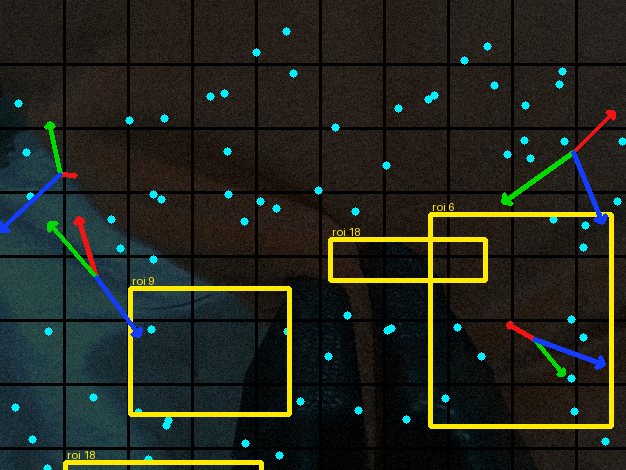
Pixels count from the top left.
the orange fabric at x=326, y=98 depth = 9.1 cm
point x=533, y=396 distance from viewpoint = 8.6 cm
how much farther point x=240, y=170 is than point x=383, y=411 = 3.7 cm
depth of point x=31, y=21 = 11.5 cm
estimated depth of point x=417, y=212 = 9.3 cm
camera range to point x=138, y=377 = 39.5 cm
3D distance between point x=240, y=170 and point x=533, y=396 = 7.5 cm
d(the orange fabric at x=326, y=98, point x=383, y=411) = 6.0 cm
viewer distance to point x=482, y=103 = 8.9 cm
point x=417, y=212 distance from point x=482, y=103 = 2.5 cm
